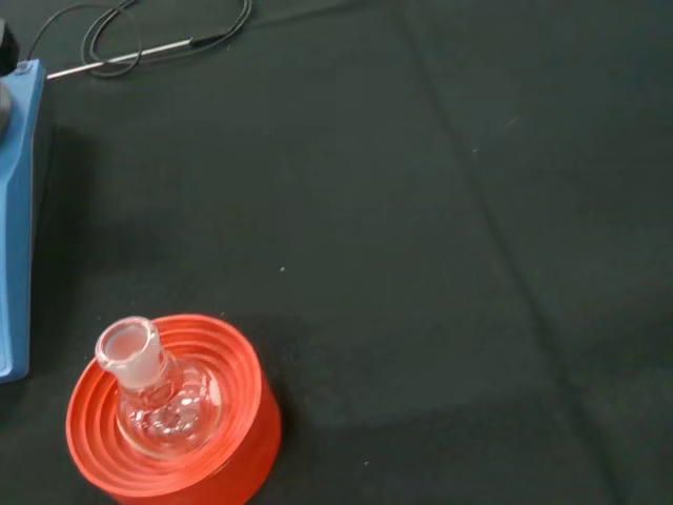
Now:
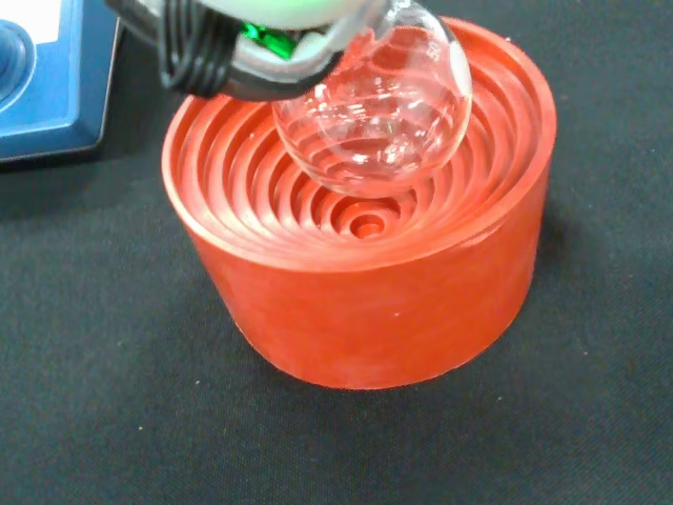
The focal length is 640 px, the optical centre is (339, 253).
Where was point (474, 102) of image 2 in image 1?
[233, 368]
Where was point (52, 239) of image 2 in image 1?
[5, 444]
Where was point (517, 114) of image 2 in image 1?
[248, 383]
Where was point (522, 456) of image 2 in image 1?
out of view
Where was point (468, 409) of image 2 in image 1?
out of view
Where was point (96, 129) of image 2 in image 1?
[24, 367]
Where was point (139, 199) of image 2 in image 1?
[56, 410]
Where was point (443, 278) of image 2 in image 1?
[208, 486]
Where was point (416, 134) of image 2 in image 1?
[194, 407]
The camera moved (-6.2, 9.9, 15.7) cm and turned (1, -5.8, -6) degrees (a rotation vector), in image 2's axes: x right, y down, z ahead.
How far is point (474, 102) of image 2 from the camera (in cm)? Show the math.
Same point in image 1: (233, 368)
Lens distortion: small
Corrected for the turn = (233, 368) rotated by (-1, 5.8, 6) degrees = (286, 370)
Disparity in y = 370 - 102 = 268 px
Pixels from centre = 370 - 253 = 117 px
Depth = (focal length * move down - pixels from centre * move ahead) / disparity = (640 * 9.9 - 117 * 15.7) / 268 = (6336 - 1836.9) / 268 = 4499.1 / 268 = 16.8 cm
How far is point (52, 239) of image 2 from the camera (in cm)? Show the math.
Same point in image 1: (5, 444)
Lens distortion: small
Corrected for the turn = (5, 444) rotated by (-1, 5.8, 6) degrees = (65, 416)
Disparity in y = 416 - 239 = 177 px
Pixels from centre = 416 - 253 = 163 px
Depth = (focal length * move down - pixels from centre * move ahead) / disparity = (640 * 9.9 - 163 * 15.7) / 177 = (6336 - 2559.1) / 177 = 3776.9 / 177 = 21.3 cm
